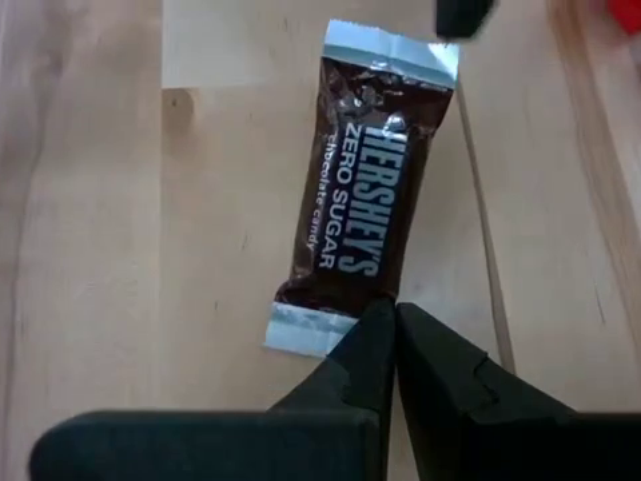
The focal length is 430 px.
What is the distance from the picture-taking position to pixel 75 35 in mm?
123

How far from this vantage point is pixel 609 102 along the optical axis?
0.119m

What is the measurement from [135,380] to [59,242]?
0.126 ft

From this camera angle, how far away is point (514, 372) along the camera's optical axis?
3.94 inches

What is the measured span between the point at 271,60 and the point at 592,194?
0.313 ft

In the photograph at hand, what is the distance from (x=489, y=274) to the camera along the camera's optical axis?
106 millimetres

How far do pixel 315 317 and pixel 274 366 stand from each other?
1.5cm

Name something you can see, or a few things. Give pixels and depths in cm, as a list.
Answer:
- dark brown mini bar (366, 201): 9.6 cm

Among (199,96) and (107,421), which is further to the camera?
(199,96)

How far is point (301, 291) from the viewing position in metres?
0.100

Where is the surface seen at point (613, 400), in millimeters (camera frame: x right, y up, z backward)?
(71, -39, -98)

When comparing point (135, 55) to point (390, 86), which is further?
point (135, 55)

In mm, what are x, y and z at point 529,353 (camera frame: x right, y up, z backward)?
(51, -28, -101)

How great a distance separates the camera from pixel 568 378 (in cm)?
10.0

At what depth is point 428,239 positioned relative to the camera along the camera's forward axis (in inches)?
4.27

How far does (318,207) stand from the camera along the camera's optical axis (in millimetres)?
98

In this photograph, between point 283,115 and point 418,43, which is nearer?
point 418,43
